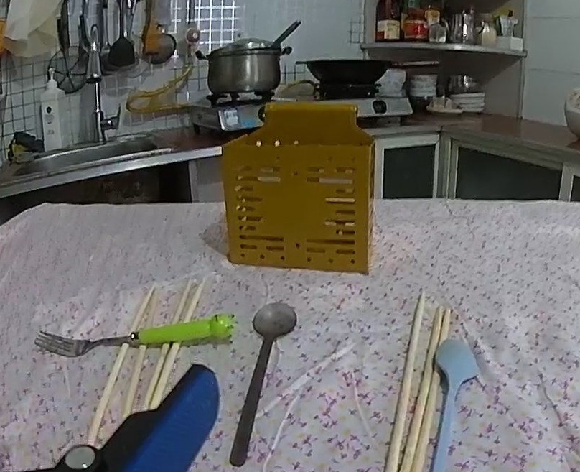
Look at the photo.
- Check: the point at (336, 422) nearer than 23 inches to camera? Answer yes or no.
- yes
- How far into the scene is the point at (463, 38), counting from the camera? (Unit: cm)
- 168.5 centimeters
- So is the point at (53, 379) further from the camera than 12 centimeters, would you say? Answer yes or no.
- yes
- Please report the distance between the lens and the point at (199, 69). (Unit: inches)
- 64.6 inches
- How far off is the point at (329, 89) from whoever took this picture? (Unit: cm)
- 154.9 centimeters
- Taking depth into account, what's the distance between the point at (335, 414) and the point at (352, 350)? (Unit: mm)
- 71 millimeters
